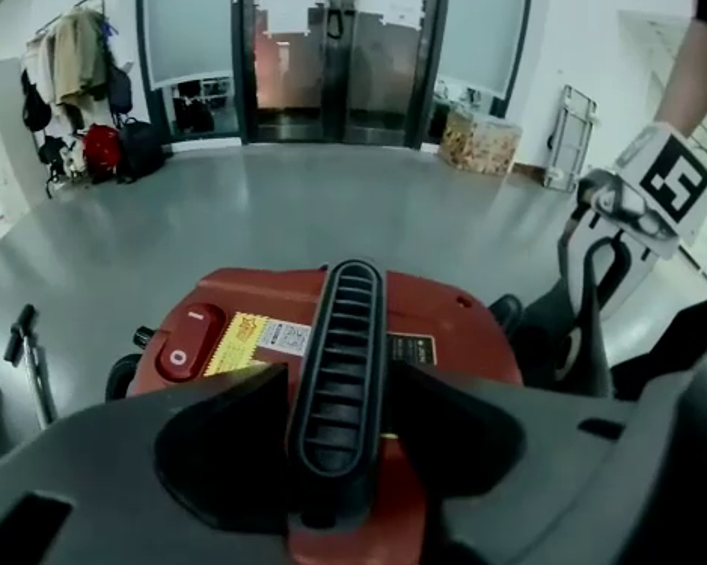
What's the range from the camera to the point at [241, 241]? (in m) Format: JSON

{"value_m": 0.86}

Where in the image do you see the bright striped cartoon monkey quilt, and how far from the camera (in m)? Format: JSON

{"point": null, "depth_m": null}

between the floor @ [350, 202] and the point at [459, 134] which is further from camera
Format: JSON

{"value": "point at [459, 134]"}

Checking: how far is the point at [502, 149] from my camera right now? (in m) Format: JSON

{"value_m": 1.65}

